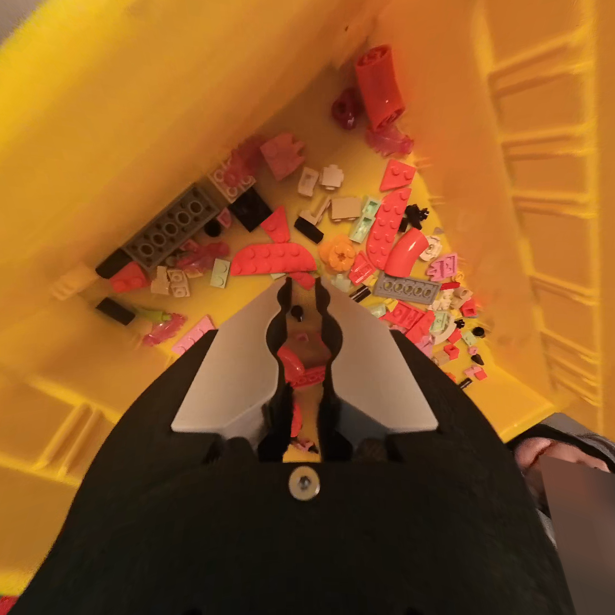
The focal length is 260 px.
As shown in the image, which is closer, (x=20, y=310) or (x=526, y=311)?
(x=20, y=310)

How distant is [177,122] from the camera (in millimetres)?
61

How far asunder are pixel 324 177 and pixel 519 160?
7.8 cm

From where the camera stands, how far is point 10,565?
2.72 inches

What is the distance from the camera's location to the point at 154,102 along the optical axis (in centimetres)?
4.8

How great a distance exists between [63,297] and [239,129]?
4.00 inches

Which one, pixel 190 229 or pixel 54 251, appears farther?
pixel 190 229

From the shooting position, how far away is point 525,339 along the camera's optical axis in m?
0.172

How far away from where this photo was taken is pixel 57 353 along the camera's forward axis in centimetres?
10.8

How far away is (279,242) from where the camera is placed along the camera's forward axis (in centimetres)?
14.1

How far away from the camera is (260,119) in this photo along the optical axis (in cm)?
11.0

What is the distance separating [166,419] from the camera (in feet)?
0.214

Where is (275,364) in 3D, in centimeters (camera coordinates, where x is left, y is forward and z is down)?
(1.0, 8.1, 1.8)

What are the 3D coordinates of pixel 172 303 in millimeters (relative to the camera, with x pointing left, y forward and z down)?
(76, 146, -2)

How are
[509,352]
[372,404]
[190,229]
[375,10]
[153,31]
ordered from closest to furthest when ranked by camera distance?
[153,31]
[372,404]
[375,10]
[190,229]
[509,352]

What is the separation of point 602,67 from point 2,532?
20.0 cm

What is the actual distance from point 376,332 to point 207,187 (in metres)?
0.103
